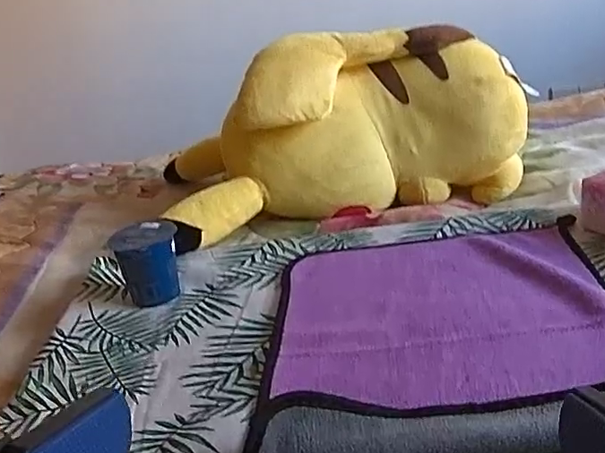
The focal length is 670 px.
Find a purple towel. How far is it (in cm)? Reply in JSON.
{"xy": [410, 356], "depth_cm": 48.1}
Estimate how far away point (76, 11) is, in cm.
164.9
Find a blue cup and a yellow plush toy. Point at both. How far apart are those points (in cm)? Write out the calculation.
Blue cup: at (142, 247), depth: about 58.1 cm
Yellow plush toy: at (335, 118), depth: about 76.0 cm
Offset across the image: about 22.4 cm
Depth offset = 76.0 - 58.1 = 17.9 cm
Distance = sqrt(offset across the image^2 + depth offset^2) = sqrt(22.4^2 + 17.9^2) = 28.7 cm
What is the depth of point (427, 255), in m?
0.628
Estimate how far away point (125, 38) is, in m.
1.690
